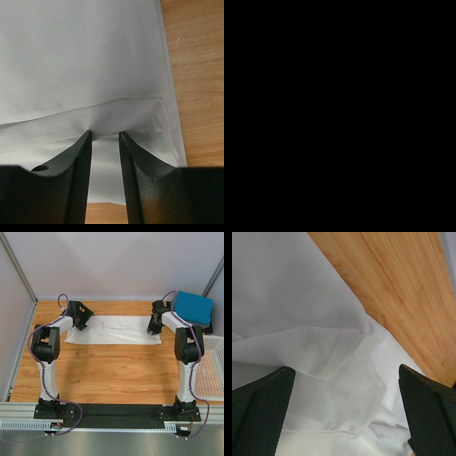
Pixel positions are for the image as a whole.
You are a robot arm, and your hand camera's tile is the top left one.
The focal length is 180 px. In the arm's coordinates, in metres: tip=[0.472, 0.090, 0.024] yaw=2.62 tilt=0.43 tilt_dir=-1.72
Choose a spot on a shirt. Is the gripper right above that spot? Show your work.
Shirt: pixel (62, 60)
Going straight down, the gripper lands at: (105, 135)
Gap right in the image ≈ -0.031 m
Gap up in the image ≈ 0.060 m
Image right, in the arm's axes = (cos(yaw), sin(yaw)) = (cos(2.62), sin(2.62)) = (-0.867, 0.498)
Image up, in the arm's axes = (-sin(yaw), cos(yaw)) = (-0.498, -0.867)
Move = gap right × image right + gap up × image up = -0.031 × (-0.867, 0.498) + 0.060 × (-0.498, -0.867) = (-0.003, -0.067) m
Goal = tip + move = (0.472, 0.090) + (-0.003, -0.067) = (0.469, 0.023) m
Length of the move = √((-0.003)² + (-0.067)²) = 0.067 m
Lined up (within 0.02 m)? 0.067 ≥ 0.02, so no
